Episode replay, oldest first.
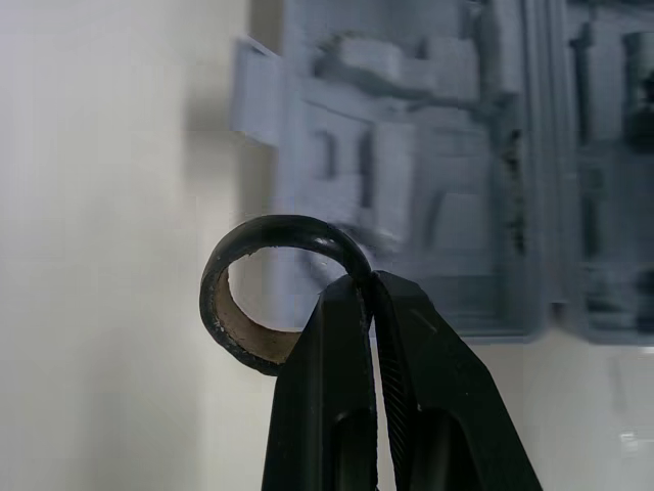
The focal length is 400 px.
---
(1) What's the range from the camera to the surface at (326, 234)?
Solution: Close to 9 centimeters.
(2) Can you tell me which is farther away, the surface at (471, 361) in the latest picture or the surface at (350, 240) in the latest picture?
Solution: The surface at (350, 240) in the latest picture, by depth.
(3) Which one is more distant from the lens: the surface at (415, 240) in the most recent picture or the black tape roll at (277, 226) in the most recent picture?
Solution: That would be the surface at (415, 240) in the most recent picture.
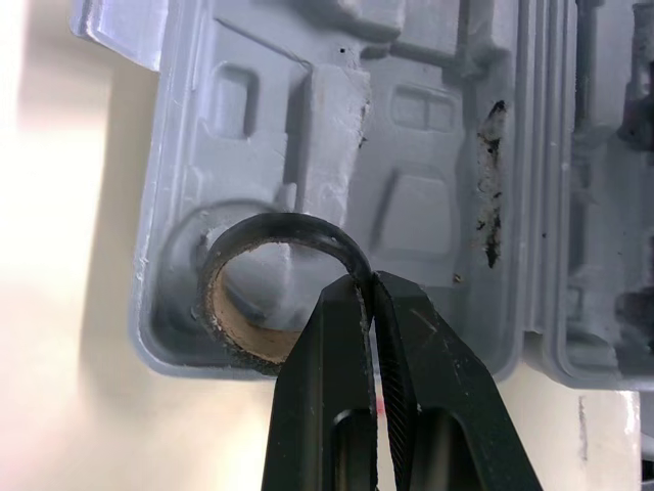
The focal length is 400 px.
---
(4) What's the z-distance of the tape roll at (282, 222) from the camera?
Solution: Roughly 9 centimeters from the viewpoint.
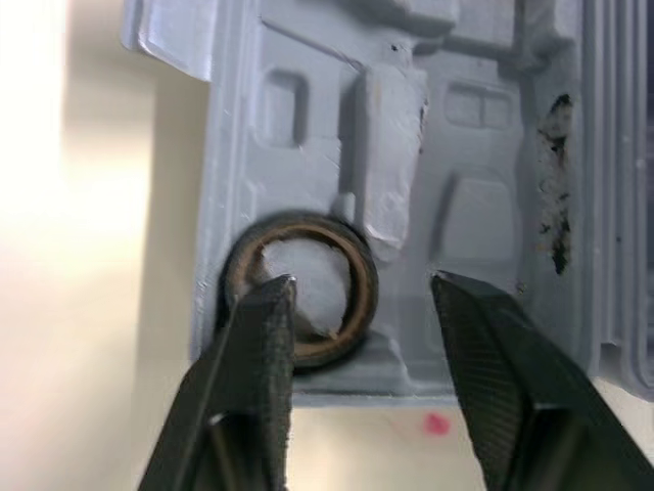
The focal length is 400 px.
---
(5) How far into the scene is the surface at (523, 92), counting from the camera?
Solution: I'd say 13 centimeters.
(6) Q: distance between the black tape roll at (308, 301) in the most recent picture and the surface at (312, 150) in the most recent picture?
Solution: Approximately 4 centimeters.
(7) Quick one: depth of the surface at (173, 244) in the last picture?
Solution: Approximately 11 centimeters.
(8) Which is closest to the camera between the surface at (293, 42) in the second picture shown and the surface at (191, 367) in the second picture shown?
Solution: The surface at (191, 367) in the second picture shown sits closer.
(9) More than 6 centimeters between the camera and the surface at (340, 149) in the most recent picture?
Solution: yes
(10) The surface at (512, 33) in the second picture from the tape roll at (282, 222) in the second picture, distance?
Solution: 12 centimeters or so.
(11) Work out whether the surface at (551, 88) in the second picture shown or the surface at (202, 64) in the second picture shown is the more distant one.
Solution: The surface at (551, 88) in the second picture shown, I'd say.
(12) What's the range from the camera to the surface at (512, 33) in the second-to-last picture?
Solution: Its depth is about 14 centimeters.
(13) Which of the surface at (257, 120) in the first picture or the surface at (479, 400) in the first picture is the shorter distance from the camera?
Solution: The surface at (479, 400) in the first picture.
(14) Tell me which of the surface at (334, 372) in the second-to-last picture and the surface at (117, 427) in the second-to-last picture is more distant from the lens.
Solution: It would be the surface at (117, 427) in the second-to-last picture.
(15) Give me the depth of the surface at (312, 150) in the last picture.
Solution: 12 centimeters from the camera.
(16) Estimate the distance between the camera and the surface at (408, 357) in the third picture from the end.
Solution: That's 7 centimeters.
